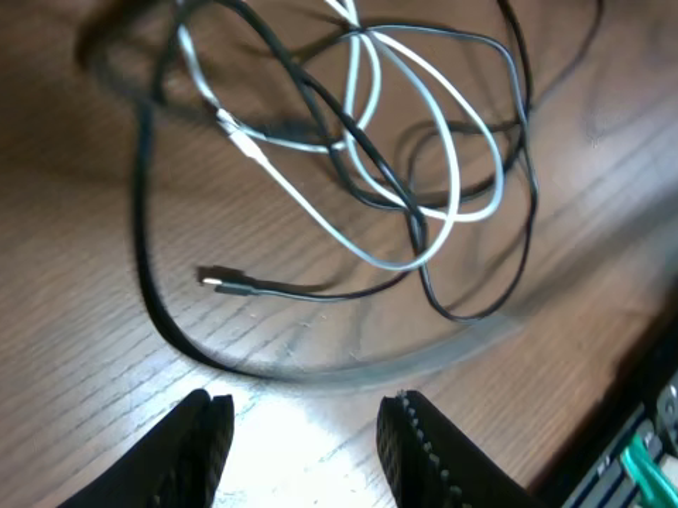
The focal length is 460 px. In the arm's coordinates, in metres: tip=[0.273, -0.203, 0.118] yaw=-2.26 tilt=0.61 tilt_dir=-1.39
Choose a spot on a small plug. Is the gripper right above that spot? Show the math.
Small plug: at (221, 280)
Going straight down, the gripper lands at: (189, 326)
Error right in the picture: about 0.015 m
Error up in the picture: about 0.021 m
Picture right, in the arm's axes = (cos(yaw), sin(yaw)) = (cos(-2.26), sin(-2.26)) = (-0.636, -0.772)
Picture up, in the arm's axes = (-sin(yaw), cos(yaw)) = (0.772, -0.636)
Move = error right * picture right + error up * picture up = 0.015 * (-0.636, -0.772) + 0.021 * (0.772, -0.636) = (0.007, -0.025) m
New position = tip + move = (0.273, -0.203) + (0.007, -0.025) = (0.280, -0.228) m
Length of the move = sqrt(0.007^2 + (-0.025)^2) = 0.026 m
Lined up (within 0.02 m)? 0.026 >= 0.02, so no
